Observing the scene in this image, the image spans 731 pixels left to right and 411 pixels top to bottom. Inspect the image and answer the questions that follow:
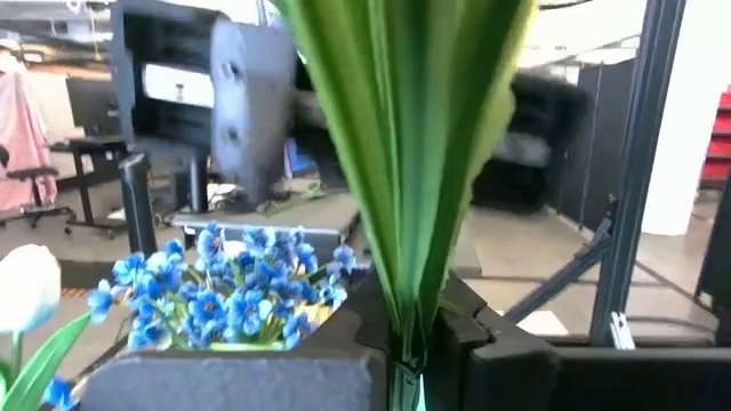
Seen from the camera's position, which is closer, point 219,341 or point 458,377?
point 458,377

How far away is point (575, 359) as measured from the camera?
0.034 m

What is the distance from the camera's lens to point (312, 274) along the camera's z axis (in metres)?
0.358

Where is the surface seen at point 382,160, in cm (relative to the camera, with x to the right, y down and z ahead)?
(0.3, -1.0, 7.3)

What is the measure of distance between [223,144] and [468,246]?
959 millimetres

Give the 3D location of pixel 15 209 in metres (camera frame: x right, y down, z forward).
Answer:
(-4.024, 0.006, 4.168)

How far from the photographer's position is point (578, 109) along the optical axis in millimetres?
149

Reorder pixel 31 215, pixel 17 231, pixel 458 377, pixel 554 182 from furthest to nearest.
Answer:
pixel 31 215
pixel 17 231
pixel 554 182
pixel 458 377

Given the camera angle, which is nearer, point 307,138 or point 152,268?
point 307,138

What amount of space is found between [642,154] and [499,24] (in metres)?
0.611

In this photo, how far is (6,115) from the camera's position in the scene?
4.046m

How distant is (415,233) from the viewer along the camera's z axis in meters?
0.075

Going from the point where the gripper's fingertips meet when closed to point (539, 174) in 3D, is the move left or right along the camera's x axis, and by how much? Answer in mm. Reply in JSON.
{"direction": "right", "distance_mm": 65}

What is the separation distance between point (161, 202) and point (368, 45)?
438.6 centimetres

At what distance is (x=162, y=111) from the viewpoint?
0.152 m

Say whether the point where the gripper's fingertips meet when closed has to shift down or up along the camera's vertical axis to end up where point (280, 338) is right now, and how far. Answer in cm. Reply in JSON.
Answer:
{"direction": "down", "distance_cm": 8.7}

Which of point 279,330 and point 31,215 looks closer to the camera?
point 279,330

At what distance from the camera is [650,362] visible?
0.113 ft

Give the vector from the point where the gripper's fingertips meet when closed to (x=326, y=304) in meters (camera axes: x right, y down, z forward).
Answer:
(-0.049, 0.067, 0.225)

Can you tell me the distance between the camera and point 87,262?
9.863 feet

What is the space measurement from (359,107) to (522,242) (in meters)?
3.991

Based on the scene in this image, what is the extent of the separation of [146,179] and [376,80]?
248.6 centimetres

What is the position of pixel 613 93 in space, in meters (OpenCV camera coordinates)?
(2.342, -1.109, 3.500)

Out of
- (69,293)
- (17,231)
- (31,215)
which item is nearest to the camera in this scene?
(69,293)

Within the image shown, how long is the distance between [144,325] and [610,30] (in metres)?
4.469

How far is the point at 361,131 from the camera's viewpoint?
72mm

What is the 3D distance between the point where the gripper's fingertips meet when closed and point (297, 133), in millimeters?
82
